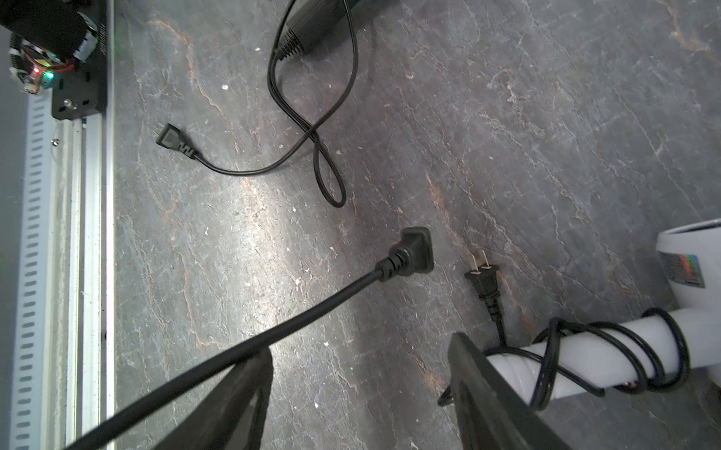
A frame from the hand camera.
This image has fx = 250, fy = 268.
- the white hair dryer at (601, 358) lateral offset from the gripper axis: right: 17.4 cm
- tool tip to the white hair dryer at (601, 358) along axis: 5.8 cm
